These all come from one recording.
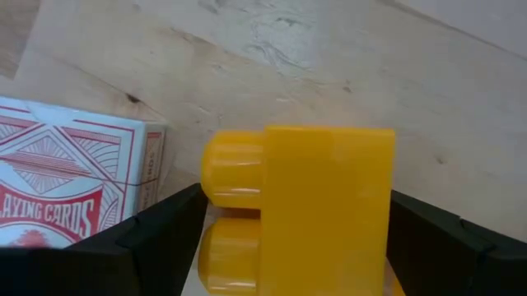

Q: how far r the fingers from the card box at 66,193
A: 80mm
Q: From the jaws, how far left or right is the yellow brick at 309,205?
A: 3mm to the right
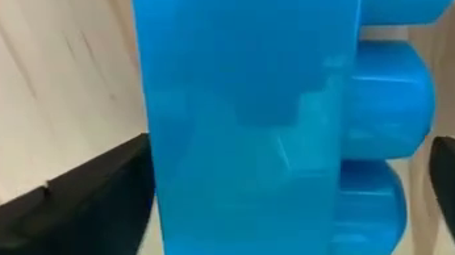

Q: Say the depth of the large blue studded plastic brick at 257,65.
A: 74mm
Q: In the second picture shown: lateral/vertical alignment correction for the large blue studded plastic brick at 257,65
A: 10mm to the left and 32mm up
